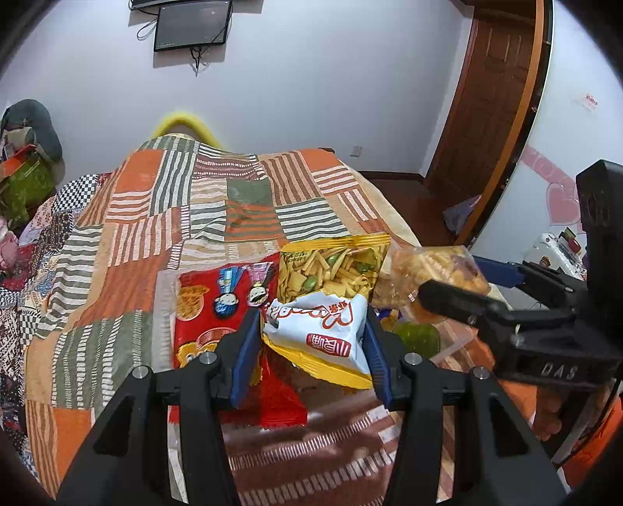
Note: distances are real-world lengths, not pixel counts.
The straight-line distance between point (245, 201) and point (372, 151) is 162.8 cm.
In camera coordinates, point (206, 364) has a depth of 7.0 cm.
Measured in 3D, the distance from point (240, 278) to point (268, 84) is 144.9 cm.
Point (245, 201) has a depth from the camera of 50.6 cm.
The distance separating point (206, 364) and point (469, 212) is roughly 176.3 cm.
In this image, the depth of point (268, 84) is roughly 116.0 cm.
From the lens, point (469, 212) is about 139.0 cm away.
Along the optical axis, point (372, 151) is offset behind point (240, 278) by 166.8 cm.
